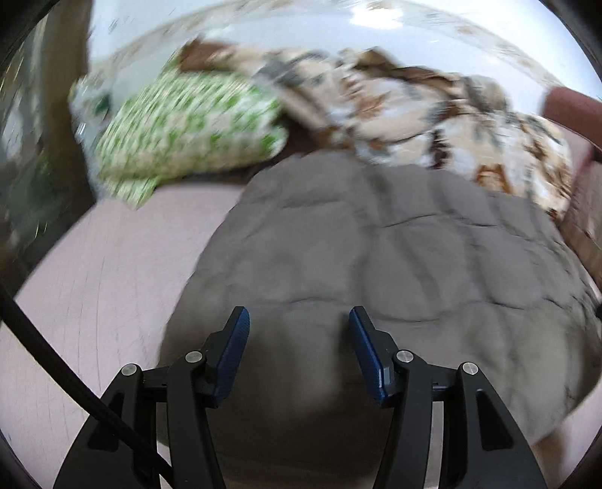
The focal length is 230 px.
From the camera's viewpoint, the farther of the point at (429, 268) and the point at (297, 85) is the point at (297, 85).
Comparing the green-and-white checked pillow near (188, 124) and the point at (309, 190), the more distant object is the green-and-white checked pillow near (188, 124).
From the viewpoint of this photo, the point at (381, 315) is 13 cm away.
